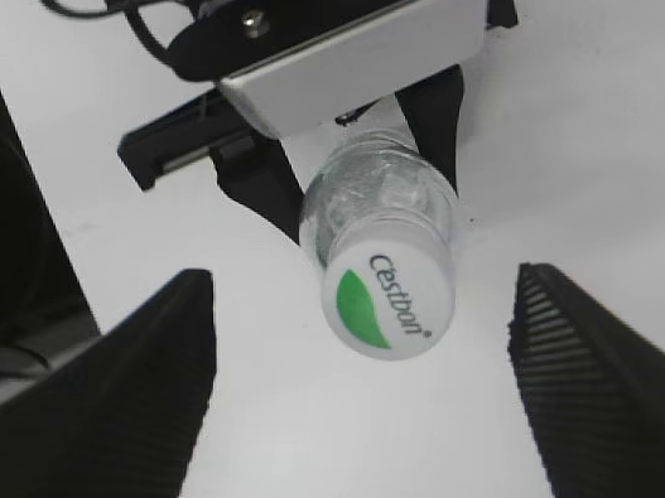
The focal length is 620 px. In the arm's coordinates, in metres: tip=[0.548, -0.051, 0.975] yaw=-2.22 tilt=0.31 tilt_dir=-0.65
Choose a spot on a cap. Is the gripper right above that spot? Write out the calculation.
Cap: pixel (390, 303)
Going straight down, the gripper lands at: (366, 288)
Gap right in the image: about 0.005 m
Gap up in the image: about -0.004 m
Image right, in the arm's axes = (cos(yaw), sin(yaw)) = (cos(-2.22), sin(-2.22)) = (-0.605, -0.797)
Image up, in the arm's axes = (-sin(yaw), cos(yaw)) = (0.797, -0.605)
Move = gap right * image right + gap up * image up = 0.005 * (-0.605, -0.797) + (-0.004) * (0.797, -0.605) = (-0.006, -0.002) m
Goal = tip + move = (0.548, -0.051) + (-0.006, -0.002) = (0.542, -0.053) m
Length of the move = sqrt((-0.006)^2 + (-0.002)^2) = 0.006 m
Lined up (within 0.02 m)? 0.006 < 0.02, so yes
